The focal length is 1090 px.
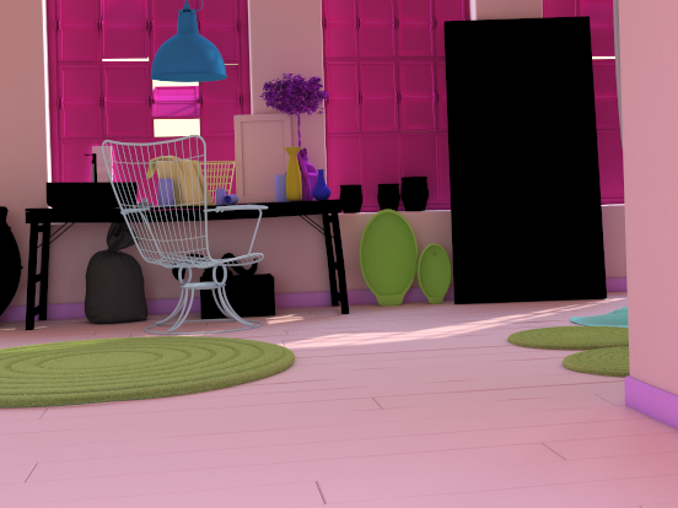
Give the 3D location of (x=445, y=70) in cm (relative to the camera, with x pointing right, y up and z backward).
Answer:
(86, 148, -869)

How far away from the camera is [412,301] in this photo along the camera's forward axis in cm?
849

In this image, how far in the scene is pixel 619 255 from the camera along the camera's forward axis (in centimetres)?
872

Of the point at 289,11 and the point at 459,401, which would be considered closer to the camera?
the point at 459,401

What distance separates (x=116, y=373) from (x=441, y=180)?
4281 millimetres

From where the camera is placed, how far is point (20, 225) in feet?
26.7

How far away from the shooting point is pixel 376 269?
8.42 metres

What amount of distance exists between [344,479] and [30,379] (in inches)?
88.4

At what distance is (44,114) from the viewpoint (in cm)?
813

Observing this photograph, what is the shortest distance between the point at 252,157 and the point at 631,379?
15.5 ft

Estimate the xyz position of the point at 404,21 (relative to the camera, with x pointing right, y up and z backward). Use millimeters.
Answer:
(525, 1864, -8629)

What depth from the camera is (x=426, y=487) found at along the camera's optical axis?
3039mm

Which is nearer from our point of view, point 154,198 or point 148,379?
point 148,379

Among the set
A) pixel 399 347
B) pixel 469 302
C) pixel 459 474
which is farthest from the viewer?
pixel 469 302

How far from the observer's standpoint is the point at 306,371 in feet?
17.2

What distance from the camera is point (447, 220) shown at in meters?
8.52

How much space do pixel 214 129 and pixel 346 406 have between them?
457 centimetres

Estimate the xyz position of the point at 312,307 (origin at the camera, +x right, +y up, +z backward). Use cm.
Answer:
(-20, -40, -835)

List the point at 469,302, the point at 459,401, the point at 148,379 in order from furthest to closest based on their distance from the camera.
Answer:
the point at 469,302
the point at 148,379
the point at 459,401

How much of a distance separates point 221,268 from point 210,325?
27.4 inches

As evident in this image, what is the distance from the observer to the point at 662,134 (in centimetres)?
364

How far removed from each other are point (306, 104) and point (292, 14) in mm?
756
